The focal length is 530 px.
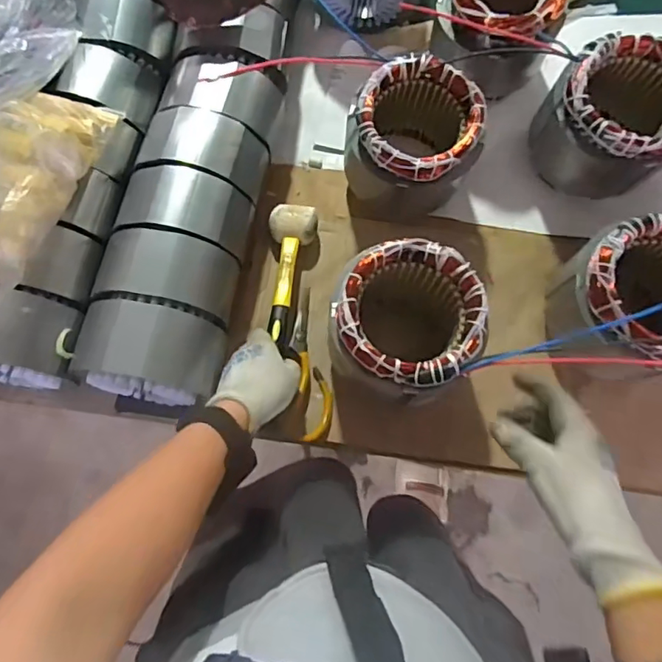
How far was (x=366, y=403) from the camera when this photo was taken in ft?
2.10

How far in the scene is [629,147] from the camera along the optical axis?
55.2 centimetres

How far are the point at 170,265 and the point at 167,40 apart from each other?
12.65 inches

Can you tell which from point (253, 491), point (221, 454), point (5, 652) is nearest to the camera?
point (5, 652)

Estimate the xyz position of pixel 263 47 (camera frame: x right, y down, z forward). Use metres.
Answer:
(-0.084, -0.348, 0.605)

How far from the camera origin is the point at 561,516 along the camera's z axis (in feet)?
1.38

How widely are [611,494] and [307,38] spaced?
2.294 feet

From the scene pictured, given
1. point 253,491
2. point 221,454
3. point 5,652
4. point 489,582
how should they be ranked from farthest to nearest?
point 489,582
point 253,491
point 221,454
point 5,652

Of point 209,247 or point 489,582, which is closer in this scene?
point 209,247

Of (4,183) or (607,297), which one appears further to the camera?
(607,297)

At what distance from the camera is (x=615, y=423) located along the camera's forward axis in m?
0.64

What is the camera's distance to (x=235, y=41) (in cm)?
60.0

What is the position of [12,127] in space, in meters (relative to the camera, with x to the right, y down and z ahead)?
(-0.307, -0.198, 0.477)

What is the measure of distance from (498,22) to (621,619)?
0.57 meters

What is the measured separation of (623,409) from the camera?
64.3 cm

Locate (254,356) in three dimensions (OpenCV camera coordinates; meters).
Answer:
(-0.080, 0.021, 0.551)

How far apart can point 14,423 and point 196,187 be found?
4.203 feet

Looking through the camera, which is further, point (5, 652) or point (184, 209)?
point (184, 209)

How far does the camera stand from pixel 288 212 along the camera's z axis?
2.175 feet

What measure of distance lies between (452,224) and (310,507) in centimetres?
38.9

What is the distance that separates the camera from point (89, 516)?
0.36 meters

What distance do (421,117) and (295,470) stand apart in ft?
1.66

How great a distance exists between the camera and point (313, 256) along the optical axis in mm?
701
